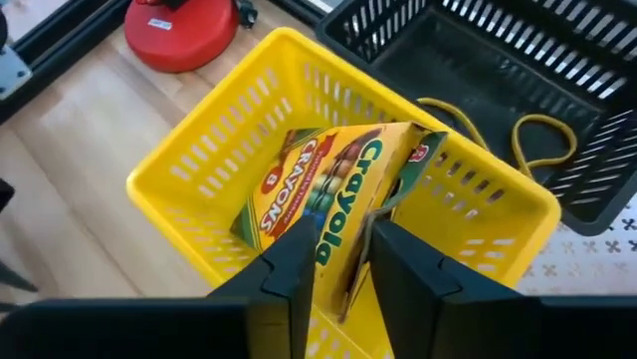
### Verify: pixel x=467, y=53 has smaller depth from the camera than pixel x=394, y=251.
No

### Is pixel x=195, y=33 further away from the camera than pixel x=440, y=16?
Yes

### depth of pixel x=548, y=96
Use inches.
7.7 in

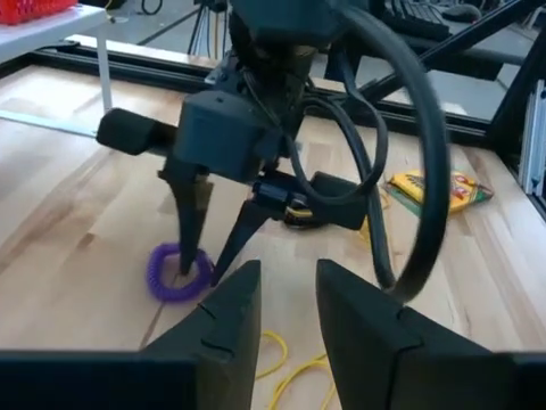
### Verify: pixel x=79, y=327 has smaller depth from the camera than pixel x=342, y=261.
Yes

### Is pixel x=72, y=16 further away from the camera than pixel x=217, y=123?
Yes

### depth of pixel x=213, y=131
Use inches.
8.7 in

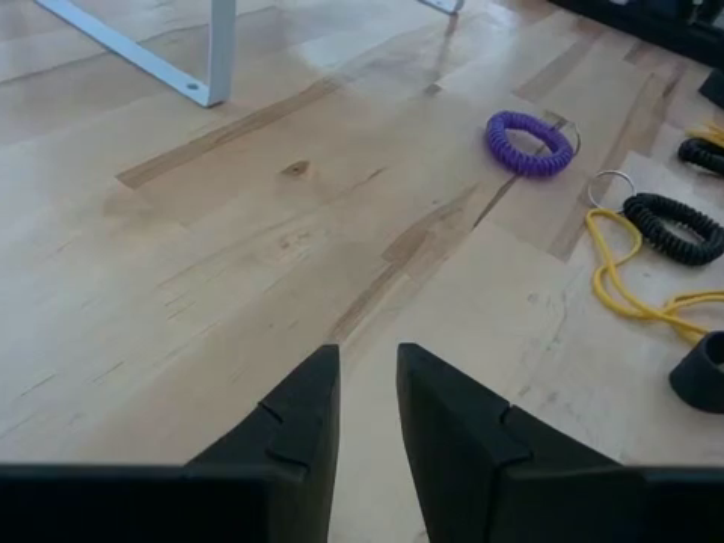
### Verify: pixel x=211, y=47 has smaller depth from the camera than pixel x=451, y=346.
No

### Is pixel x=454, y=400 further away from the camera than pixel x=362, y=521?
No

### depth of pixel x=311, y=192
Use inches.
8.9 in

